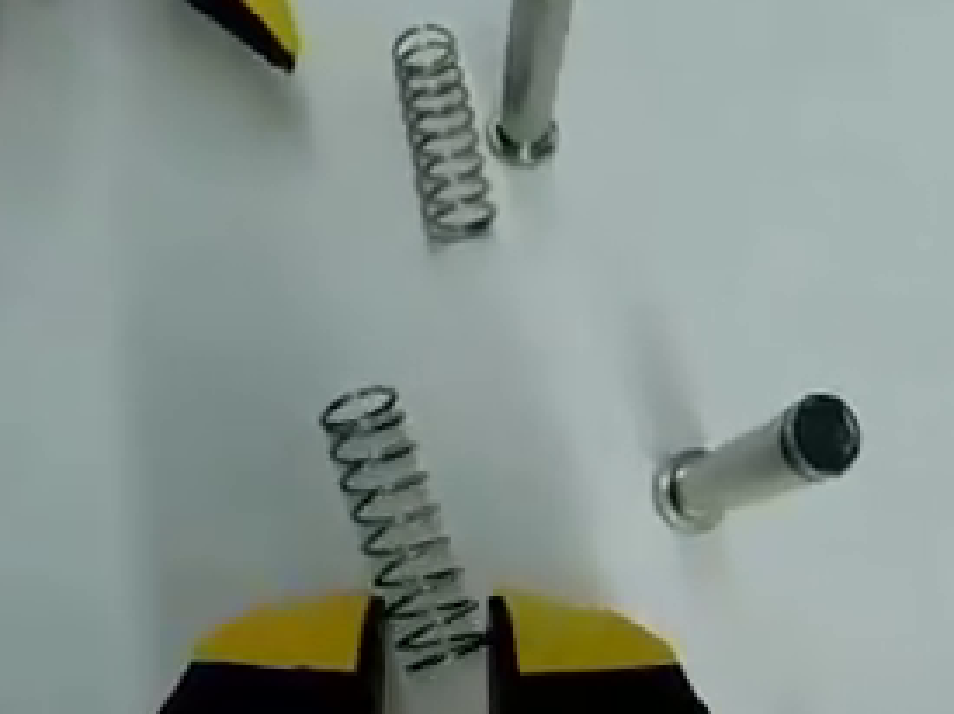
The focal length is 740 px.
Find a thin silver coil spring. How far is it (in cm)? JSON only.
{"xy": [431, 618], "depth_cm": 12.9}
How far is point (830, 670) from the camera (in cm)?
11.8
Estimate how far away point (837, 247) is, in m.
0.157
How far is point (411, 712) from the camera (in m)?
0.122
